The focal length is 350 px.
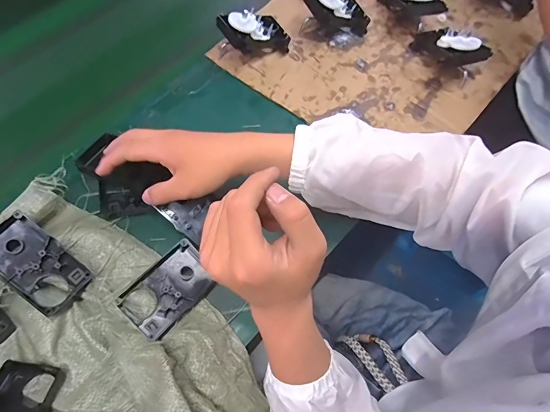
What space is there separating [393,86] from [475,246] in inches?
11.94

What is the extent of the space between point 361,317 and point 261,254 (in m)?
0.340

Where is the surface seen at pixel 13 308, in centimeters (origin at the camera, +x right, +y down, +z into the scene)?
(-28.3, 11.2, 36.6)

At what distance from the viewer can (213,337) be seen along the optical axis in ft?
1.209

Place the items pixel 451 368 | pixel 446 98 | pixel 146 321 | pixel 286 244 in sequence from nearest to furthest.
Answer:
1. pixel 286 244
2. pixel 451 368
3. pixel 146 321
4. pixel 446 98

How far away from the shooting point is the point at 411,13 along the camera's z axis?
602 mm

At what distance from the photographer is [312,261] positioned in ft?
0.829

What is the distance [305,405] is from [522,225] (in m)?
0.246

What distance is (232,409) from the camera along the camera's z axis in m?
0.355

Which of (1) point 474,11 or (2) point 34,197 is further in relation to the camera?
(1) point 474,11

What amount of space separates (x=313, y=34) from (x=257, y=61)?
115 mm

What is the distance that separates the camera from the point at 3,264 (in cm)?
35.7

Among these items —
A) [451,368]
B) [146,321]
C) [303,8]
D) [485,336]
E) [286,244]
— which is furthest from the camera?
[303,8]

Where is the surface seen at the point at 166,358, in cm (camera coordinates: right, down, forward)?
(-10.8, 15.2, 33.8)

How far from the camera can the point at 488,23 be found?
2.102 feet

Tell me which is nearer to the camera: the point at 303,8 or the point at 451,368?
the point at 451,368

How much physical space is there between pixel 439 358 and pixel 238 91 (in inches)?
18.23

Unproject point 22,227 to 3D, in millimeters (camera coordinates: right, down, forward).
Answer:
(-272, 24, 370)

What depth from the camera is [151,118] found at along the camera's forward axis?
0.515 m

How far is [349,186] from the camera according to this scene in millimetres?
370

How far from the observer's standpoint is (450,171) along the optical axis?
35.0cm

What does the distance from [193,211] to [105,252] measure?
0.366 ft
